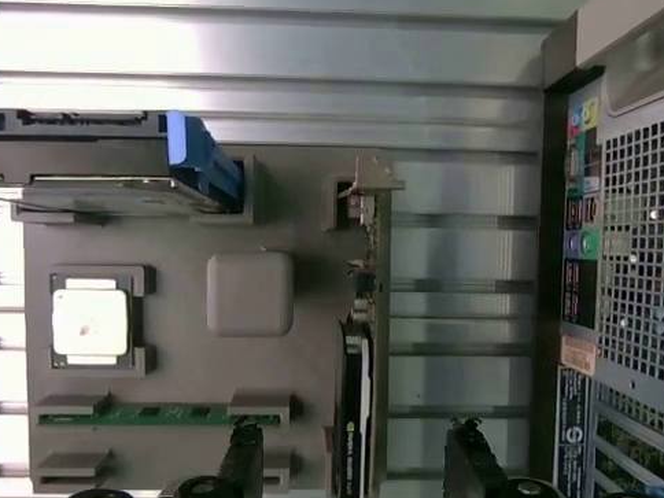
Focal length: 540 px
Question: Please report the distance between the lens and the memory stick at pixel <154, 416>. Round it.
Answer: 30 cm.

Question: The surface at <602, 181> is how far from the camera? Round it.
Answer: 28 cm.

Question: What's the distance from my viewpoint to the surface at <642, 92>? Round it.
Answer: 25 cm.

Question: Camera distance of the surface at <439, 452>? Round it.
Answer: 33 cm.

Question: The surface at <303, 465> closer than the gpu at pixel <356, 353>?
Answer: Nope.

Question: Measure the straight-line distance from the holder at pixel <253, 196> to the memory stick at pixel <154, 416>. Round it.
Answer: 14 cm.

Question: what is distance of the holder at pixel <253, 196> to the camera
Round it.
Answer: 29 cm.

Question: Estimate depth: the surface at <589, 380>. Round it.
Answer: 32 cm.

